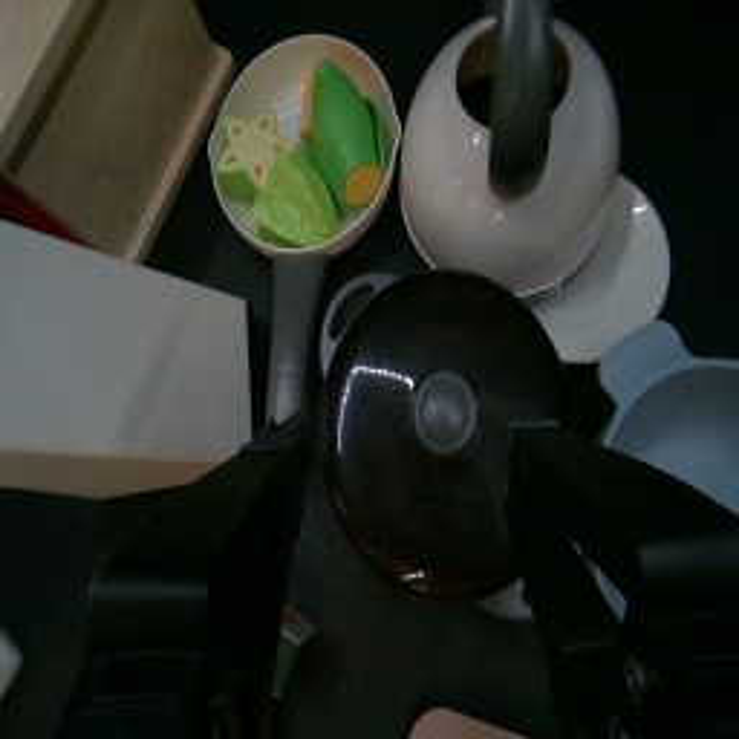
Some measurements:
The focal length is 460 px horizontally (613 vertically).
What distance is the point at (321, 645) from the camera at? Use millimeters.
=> 245 millimeters
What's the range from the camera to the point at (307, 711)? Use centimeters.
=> 23.9 centimeters
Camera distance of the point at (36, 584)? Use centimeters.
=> 27.1 centimeters
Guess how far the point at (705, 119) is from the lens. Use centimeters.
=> 26.6 centimeters
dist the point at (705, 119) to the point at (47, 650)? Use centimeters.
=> 45.1 centimeters
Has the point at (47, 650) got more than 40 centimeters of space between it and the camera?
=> no
